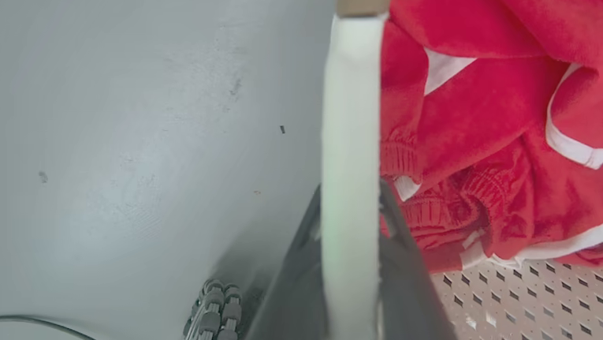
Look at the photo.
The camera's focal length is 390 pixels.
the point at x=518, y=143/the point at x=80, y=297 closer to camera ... the point at x=518, y=143
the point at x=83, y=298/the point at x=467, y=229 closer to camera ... the point at x=467, y=229
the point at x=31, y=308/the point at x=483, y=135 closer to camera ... the point at x=483, y=135
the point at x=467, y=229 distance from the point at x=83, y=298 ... 276 mm
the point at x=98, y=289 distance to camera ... 306 mm
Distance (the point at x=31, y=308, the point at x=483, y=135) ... 331 mm
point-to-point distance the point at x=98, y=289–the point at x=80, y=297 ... 13 mm
